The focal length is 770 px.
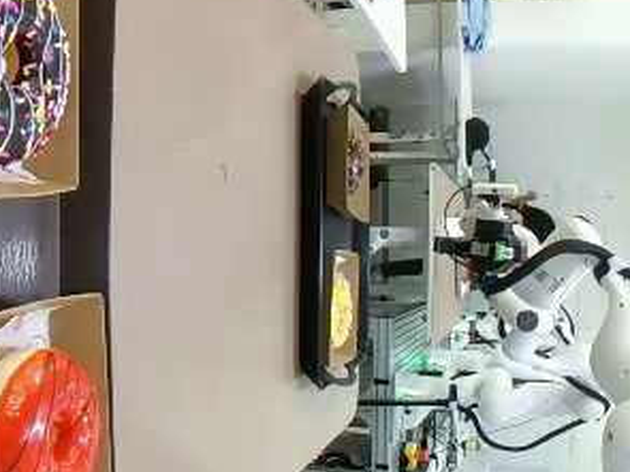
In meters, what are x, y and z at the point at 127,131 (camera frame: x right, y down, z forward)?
(-0.131, -0.075, 0.530)

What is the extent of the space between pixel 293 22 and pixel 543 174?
163.05 inches

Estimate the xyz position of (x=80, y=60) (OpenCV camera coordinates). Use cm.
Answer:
(-14.1, -10.8, 44.8)

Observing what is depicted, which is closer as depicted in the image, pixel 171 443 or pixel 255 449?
pixel 171 443

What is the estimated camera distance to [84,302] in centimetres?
42.9

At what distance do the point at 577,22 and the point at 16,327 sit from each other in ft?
15.256

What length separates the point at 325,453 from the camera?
271.3 cm

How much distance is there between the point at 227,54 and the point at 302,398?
0.437 metres

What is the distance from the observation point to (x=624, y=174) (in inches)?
181.83

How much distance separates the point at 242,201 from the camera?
740mm

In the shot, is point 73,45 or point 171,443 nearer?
point 73,45

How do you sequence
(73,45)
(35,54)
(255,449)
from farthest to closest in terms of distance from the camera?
(255,449)
(73,45)
(35,54)

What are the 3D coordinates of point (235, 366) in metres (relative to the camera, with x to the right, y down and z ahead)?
(-0.075, 0.123, 0.722)

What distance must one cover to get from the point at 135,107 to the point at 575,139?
4.531 metres

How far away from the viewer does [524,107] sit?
4745 mm

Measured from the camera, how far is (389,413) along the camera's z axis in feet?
8.328

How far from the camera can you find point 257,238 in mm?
783

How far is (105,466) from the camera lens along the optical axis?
1.425 feet

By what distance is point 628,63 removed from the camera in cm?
439.0

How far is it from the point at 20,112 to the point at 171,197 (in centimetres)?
25.5

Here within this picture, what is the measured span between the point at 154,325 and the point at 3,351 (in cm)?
19.4

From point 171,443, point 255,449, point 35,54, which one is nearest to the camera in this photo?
point 35,54
